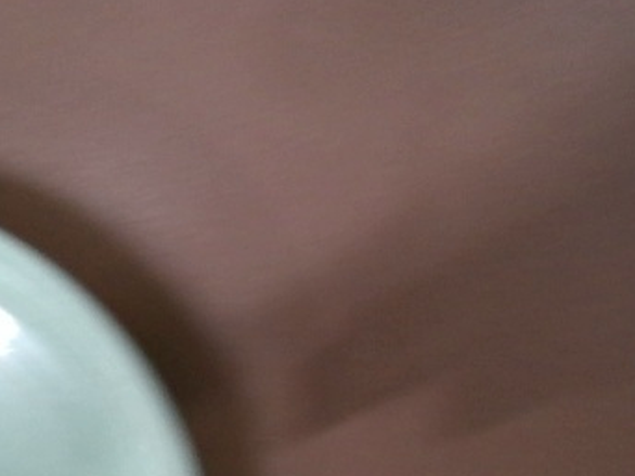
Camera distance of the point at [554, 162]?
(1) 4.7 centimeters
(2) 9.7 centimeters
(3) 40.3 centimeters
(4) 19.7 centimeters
4
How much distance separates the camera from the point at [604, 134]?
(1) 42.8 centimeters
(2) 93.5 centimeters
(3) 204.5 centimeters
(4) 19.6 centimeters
4
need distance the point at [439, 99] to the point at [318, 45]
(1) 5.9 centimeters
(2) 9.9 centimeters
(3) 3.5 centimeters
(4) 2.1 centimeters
3
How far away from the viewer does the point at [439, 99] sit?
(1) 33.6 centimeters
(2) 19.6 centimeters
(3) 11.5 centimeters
2
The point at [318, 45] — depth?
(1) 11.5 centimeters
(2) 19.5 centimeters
2
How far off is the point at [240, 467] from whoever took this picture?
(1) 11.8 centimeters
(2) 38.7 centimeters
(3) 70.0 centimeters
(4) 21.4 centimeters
4
